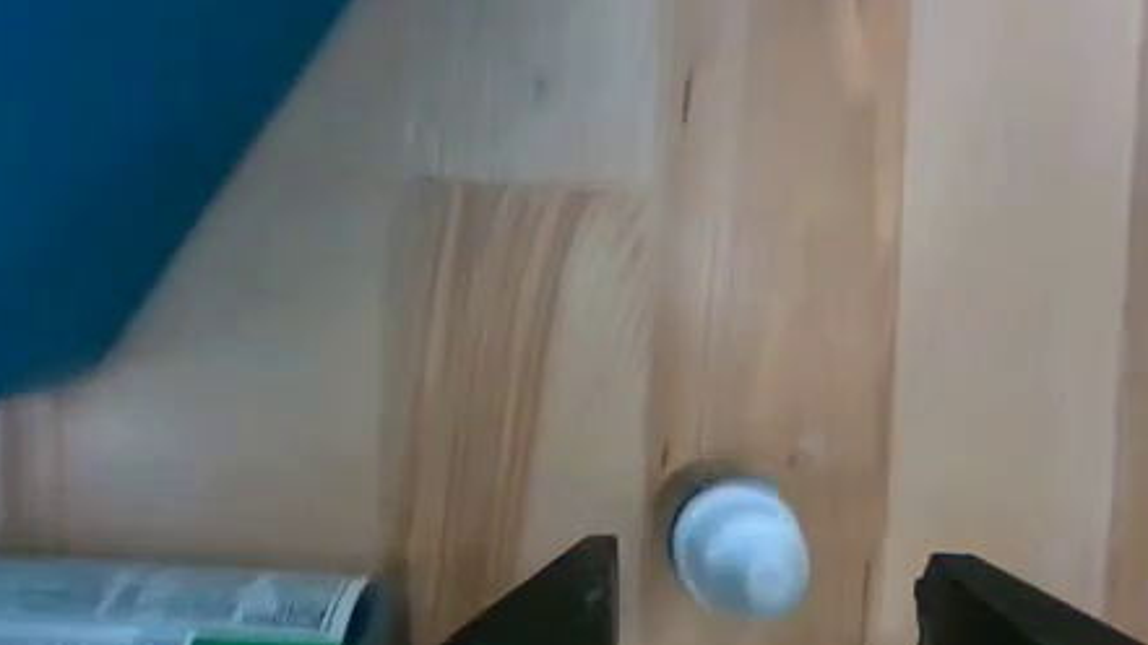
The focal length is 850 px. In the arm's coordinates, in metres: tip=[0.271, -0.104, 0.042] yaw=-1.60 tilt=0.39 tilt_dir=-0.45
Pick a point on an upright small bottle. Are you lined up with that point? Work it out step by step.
Upright small bottle: pixel (735, 542)
Where the gripper would land: (754, 562)
Offset right in the picture: about -0.003 m
Offset up in the picture: about 0.003 m
Picture right, in the arm's axes = (cos(yaw), sin(yaw)) = (cos(-1.60), sin(-1.60)) = (-0.029, -1.000)
Picture up, in the arm's axes = (-sin(yaw), cos(yaw)) = (1.000, -0.029)
Move = offset right * picture right + offset up * picture up = -0.003 * (-0.029, -1.000) + 0.003 * (1.000, -0.029) = (0.003, 0.003) m
Goal = tip + move = (0.271, -0.104) + (0.003, 0.003) = (0.274, -0.101) m
Distance to move = sqrt(0.003^2 + 0.003^2) = 0.004 m
Lined up (within 0.02 m)? 0.004 < 0.02, so yes
